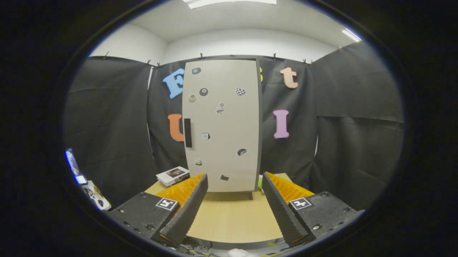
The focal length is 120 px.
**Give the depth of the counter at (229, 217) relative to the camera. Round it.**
47 cm

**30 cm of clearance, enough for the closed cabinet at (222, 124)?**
No

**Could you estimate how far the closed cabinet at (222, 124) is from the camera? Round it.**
55 cm

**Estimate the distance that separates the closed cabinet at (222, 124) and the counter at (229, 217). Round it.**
58 cm

